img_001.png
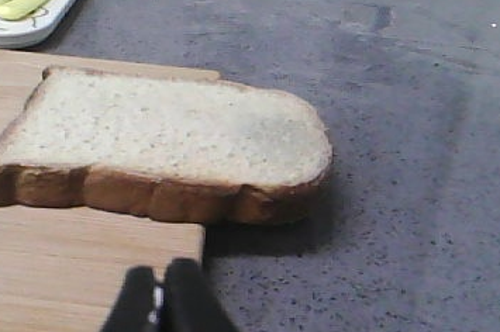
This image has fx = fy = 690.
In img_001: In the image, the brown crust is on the left.
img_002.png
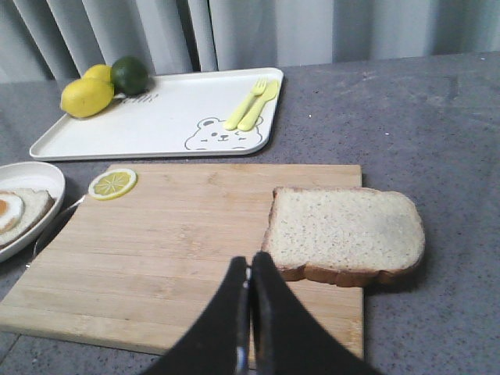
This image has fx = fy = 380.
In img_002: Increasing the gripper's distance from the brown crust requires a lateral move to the left.
